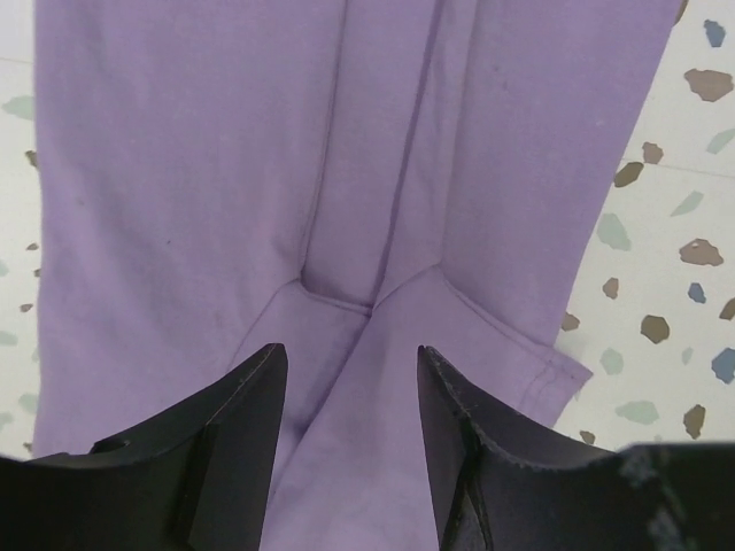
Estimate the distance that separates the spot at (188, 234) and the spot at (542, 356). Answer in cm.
They're about 17.3 centimeters apart.

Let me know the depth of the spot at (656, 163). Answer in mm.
It's roughly 191 millimeters from the lens.

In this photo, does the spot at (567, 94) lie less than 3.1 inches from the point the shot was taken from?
No.

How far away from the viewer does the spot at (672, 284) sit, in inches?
Looks like 8.1 inches.

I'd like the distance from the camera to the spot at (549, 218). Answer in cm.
I'd say 19.7 centimeters.

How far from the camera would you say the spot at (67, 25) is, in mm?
I'd say 174 millimeters.

